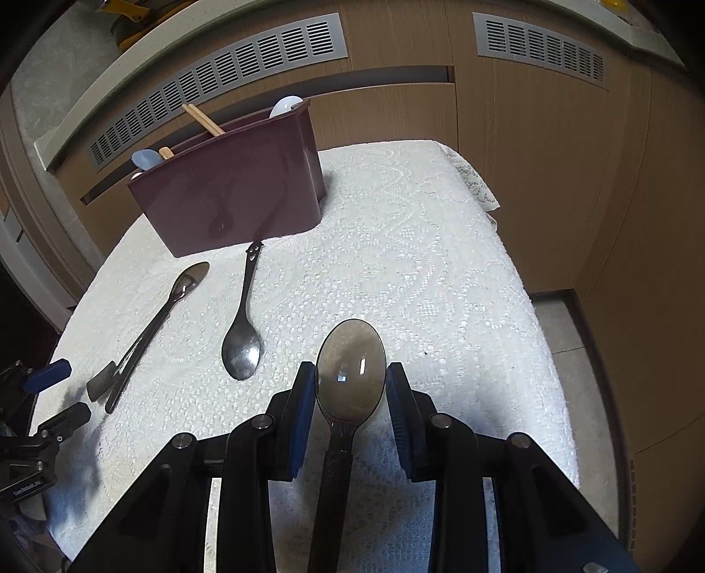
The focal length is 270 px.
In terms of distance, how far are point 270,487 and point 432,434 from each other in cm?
8.6

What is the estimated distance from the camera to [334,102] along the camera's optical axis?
32.9 centimetres

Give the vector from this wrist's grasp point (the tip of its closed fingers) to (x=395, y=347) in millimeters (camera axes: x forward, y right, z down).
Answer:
(15, 23, -11)

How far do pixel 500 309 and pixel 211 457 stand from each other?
16.2 centimetres

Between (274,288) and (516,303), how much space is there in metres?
0.164

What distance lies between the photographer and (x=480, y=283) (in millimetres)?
162

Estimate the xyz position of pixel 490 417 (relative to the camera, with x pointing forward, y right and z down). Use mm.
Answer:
(109, 67, 56)

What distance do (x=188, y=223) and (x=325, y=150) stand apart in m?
0.267

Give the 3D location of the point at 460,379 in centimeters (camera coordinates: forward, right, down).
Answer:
(12.5, 5.5, 4.0)

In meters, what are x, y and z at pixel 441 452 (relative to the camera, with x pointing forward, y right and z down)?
(0.066, 0.026, 0.044)

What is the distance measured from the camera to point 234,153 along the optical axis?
0.557 ft

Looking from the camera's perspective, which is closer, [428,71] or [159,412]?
[159,412]

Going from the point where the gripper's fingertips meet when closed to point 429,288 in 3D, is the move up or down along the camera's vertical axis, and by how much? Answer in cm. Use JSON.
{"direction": "up", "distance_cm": 4.3}

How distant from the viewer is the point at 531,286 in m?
0.605

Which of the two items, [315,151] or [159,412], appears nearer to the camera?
[159,412]

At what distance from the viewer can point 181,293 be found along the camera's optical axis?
208mm

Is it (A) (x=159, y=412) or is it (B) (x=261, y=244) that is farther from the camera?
(B) (x=261, y=244)

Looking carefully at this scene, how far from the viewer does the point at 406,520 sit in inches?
3.37

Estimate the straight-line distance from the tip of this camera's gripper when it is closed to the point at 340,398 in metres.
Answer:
0.014

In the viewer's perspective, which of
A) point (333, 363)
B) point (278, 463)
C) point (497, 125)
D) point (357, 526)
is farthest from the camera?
point (497, 125)

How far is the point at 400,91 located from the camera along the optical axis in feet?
1.012

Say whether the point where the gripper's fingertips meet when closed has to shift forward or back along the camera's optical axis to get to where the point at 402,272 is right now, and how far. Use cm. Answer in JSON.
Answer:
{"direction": "forward", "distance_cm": 5.1}

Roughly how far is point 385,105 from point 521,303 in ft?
1.146

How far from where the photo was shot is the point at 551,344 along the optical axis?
61.5 centimetres

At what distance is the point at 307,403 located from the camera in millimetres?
96

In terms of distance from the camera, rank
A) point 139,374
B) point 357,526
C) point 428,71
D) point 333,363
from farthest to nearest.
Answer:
point 428,71 → point 139,374 → point 333,363 → point 357,526

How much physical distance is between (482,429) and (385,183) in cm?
24.7
